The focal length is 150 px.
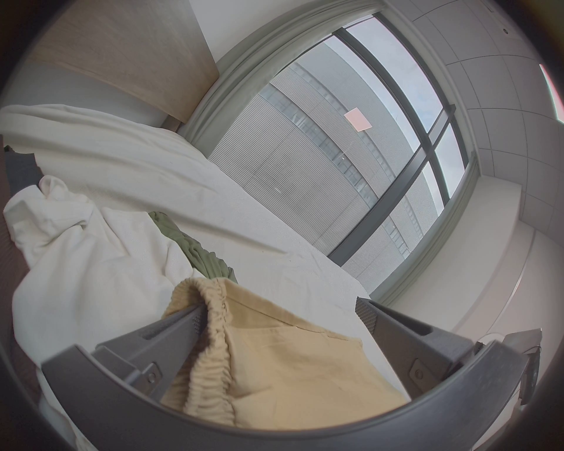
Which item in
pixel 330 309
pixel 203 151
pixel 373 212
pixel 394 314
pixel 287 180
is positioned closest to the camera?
pixel 394 314

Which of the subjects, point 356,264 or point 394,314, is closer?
point 394,314

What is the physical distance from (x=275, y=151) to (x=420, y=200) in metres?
1.54

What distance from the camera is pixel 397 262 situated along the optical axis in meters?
1.43

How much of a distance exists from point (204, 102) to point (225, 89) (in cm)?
14.7

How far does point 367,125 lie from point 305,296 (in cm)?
141.4

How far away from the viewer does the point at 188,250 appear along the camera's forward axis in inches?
6.61

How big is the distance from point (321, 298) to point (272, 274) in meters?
0.20

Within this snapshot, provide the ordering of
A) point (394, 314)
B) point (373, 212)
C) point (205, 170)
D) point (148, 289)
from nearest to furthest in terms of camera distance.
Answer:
1. point (394, 314)
2. point (148, 289)
3. point (205, 170)
4. point (373, 212)

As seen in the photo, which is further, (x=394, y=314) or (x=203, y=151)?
(x=203, y=151)

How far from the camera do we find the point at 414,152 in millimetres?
1170

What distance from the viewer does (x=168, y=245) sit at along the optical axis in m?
0.15

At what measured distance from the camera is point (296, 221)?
4.085ft

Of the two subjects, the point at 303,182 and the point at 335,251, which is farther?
the point at 335,251

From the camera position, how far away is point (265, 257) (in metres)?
0.38

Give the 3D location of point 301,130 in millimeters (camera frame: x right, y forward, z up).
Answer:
(152, 1016, 710)

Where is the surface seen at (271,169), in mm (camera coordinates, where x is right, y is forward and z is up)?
(-70, 1080, 414)

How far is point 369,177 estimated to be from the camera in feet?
3.97

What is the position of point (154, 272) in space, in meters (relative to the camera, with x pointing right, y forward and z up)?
(-0.109, 0.104, -0.041)

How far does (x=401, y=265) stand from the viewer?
1.38m

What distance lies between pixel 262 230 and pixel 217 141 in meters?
0.71

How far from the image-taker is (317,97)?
3.084 feet

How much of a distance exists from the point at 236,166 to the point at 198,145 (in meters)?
0.30
